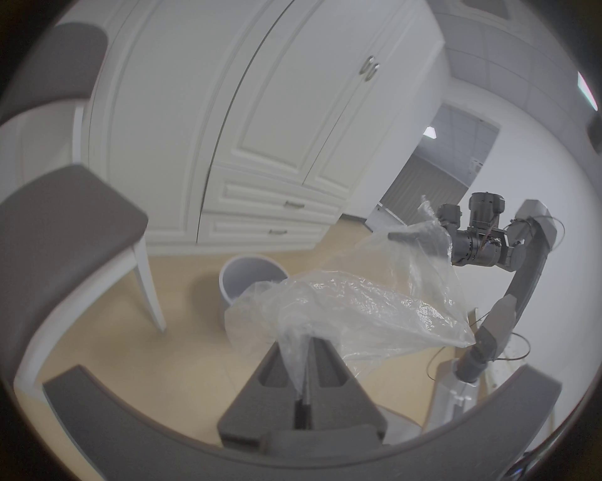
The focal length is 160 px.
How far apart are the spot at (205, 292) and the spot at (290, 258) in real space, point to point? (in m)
0.542 m

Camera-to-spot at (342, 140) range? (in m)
0.646 m

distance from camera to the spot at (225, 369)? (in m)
0.400 m

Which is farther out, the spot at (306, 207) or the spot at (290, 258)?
the spot at (290, 258)

